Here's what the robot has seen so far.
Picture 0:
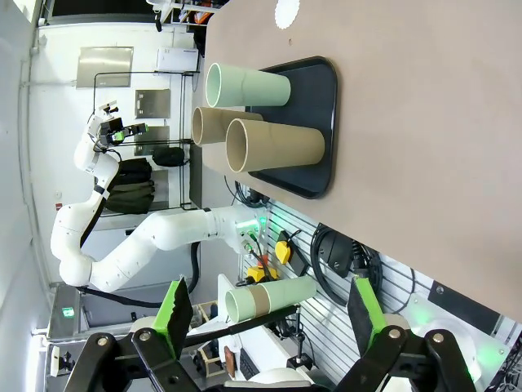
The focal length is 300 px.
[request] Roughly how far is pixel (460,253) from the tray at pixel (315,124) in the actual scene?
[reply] about 33.6 centimetres
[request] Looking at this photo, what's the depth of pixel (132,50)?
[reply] about 363.4 centimetres
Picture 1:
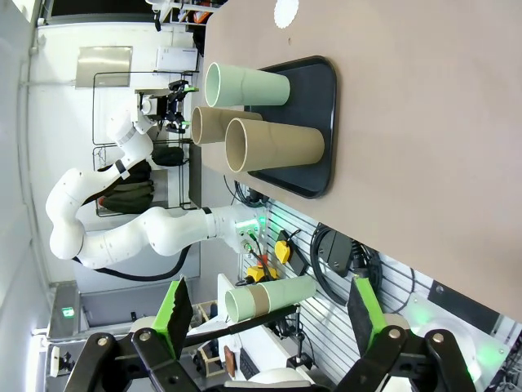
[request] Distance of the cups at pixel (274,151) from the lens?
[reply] about 45.1 centimetres
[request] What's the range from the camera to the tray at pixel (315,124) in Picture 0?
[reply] about 52.0 centimetres
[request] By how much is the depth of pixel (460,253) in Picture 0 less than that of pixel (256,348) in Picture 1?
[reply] 75.0 centimetres
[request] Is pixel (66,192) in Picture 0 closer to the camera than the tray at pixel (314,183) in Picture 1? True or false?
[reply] false
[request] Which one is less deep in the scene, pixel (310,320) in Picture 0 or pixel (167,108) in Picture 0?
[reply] pixel (310,320) in Picture 0
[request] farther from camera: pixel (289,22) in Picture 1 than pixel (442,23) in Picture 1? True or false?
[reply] true
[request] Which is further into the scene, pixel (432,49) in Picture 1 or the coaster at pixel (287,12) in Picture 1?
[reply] the coaster at pixel (287,12) in Picture 1
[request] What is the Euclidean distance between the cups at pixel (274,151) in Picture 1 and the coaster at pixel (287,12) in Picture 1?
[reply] about 35.1 centimetres
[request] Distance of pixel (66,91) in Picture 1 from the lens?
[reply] about 338.2 centimetres
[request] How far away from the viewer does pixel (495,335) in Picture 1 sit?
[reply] about 34.0 centimetres
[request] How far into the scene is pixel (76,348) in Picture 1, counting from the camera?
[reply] about 272.5 centimetres
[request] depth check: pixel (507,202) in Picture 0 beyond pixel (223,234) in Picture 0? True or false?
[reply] false
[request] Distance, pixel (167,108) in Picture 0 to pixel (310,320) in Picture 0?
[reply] about 398.5 centimetres
